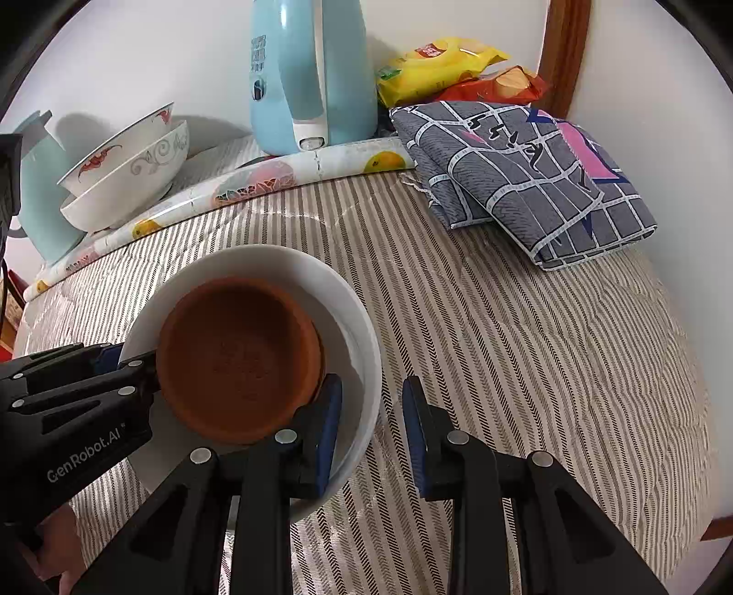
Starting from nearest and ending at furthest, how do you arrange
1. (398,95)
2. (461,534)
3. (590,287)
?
(461,534) < (590,287) < (398,95)

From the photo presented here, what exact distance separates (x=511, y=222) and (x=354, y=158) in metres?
0.15

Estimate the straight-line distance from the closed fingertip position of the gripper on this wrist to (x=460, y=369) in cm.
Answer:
5.5

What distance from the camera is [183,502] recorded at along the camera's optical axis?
0.05 meters

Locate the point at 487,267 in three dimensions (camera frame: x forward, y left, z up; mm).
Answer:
(191, -84, 32)

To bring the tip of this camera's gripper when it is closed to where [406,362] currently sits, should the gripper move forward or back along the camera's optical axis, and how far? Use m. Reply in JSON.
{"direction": "forward", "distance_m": 0.026}

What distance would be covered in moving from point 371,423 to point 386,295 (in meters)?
0.11

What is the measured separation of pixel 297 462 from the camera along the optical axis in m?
0.07

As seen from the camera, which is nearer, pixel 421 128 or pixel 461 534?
pixel 461 534

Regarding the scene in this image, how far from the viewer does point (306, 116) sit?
20.3 cm

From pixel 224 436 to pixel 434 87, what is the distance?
0.38 meters

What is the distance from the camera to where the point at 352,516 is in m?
0.11

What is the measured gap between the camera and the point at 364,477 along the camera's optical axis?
0.12m

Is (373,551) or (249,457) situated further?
(373,551)

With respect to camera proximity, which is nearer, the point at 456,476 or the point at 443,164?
the point at 456,476

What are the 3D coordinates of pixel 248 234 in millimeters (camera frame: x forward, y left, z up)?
(210, 101, 64)

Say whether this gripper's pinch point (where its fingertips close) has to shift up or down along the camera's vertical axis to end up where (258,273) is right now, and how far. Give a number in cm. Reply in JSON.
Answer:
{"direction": "up", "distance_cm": 5.5}

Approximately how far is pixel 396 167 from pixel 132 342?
248 mm

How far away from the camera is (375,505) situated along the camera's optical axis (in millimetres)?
117

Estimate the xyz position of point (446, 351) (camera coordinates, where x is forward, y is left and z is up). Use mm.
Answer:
(159, -43, -23)

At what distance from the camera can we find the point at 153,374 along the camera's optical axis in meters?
0.09

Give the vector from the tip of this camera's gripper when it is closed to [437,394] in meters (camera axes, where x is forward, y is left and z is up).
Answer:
(0.018, -0.035, -0.009)

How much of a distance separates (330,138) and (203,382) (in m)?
0.24

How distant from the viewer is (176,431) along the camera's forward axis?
10.1cm

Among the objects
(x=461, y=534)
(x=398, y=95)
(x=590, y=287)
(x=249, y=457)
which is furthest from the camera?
(x=398, y=95)

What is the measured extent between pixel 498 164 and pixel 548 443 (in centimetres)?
19.2

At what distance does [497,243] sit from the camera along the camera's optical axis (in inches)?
8.06
